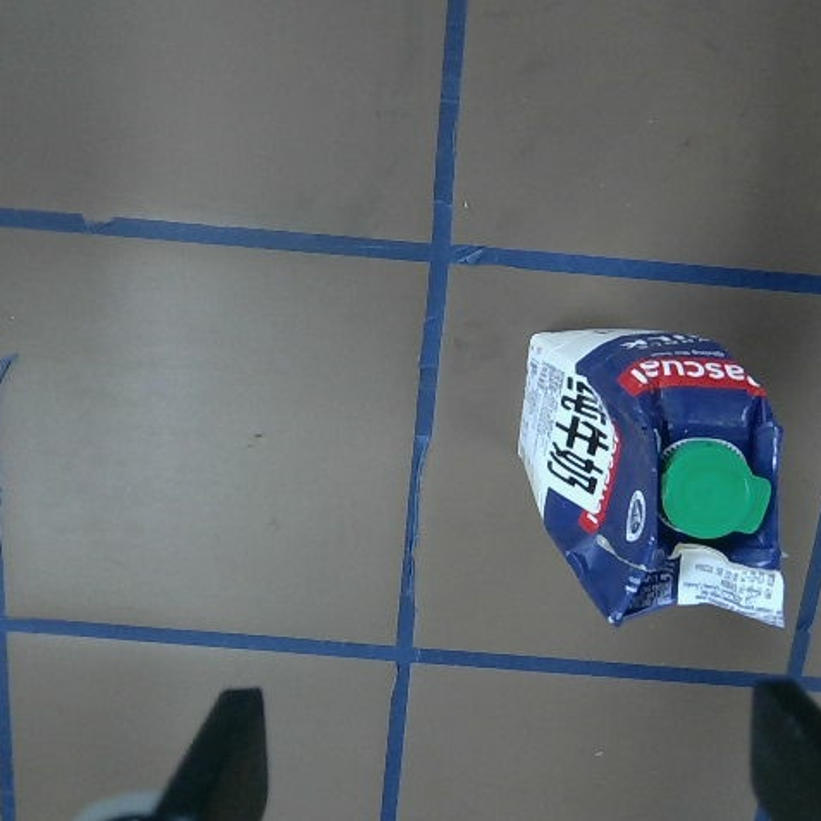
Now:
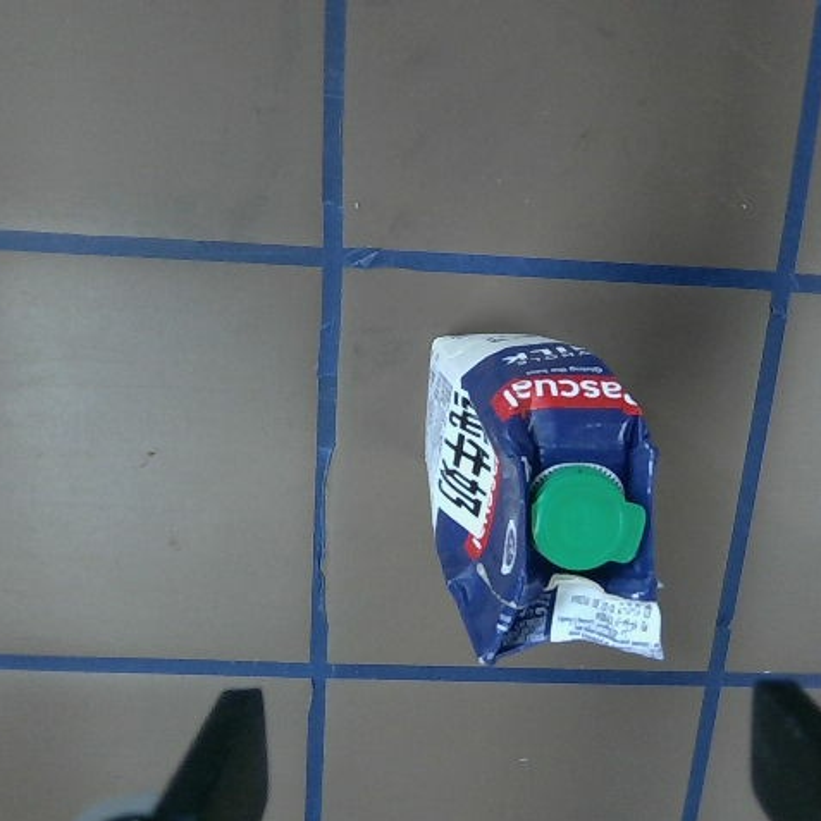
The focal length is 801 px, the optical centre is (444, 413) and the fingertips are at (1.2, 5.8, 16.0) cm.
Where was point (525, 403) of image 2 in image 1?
[654, 381]
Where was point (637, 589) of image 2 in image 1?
[761, 558]
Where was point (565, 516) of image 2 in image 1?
[694, 487]
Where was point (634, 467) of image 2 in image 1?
[758, 443]
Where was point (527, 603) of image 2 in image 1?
[653, 568]
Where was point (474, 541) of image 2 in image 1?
[589, 516]
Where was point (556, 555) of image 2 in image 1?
[684, 523]
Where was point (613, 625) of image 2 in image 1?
[738, 592]
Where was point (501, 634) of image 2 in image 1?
[630, 595]
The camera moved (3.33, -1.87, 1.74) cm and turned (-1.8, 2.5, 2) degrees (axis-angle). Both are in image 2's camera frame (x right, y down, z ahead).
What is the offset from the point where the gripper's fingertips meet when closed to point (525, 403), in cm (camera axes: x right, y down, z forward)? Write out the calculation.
Match in image 1: (654, 381)
Lens distortion: small
Without the rotation = (654, 381) rotated by (1.8, -2.5, -2) degrees = (616, 350)
Shift in x = 616 - 525 = 91 px
Pixels from centre = 616 - 444 = 172 px
Depth = (focal length × move right - pixels from centre × move ahead) / shift = (801 × 3.33 - 172 × 1.74) / 91 = (2667.33 - 299.28) / 91 = 2368.05 / 91 = 26.0 cm
Right of the camera = (x - centre x) × depth / focal length = (525 - 444) × 26.0 / 801 = 2.6 cm
Down from the camera = (y - centre y) × depth / focal length = (403 - 413) × 26.0 / 801 = -0.3 cm
Offset = (right, down, depth) - fingertips = (2.6, -0.3, 26.0) - (1.2, 5.8, 16.0) = (1.4, -6.1, 10.0) cm
Between the fingers? no
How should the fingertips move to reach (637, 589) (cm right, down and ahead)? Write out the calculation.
Match in image 1: (761, 558)
Lens distortion: small
Without the rotation = (761, 558) rotated by (1.8, -2.5, -2) degrees = (724, 520)
Shift in x = 724 - 637 = 87 px
Pixels from centre = 724 - 444 = 280 px
Depth = (focal length × move right - pixels from centre × move ahead) / shift = (801 × 3.33 - 280 × 1.74) / 87 = (2667.33 - 487.2) / 87 = 2180.13 / 87 = 25.1 cm
Right of the camera = (x - centre x) × depth / focal length = (637 - 444) × 25.1 / 801 = 6.0 cm
Down from the camera = (y - centre y) × depth / focal length = (589 - 413) × 25.1 / 801 = 5.5 cm
Offset = (right, down, depth) - fingertips = (6.0, 5.5, 25.1) - (1.2, 5.8, 16.0) = (4.8, -0.3, 9.1) cm
Between the fingers? no
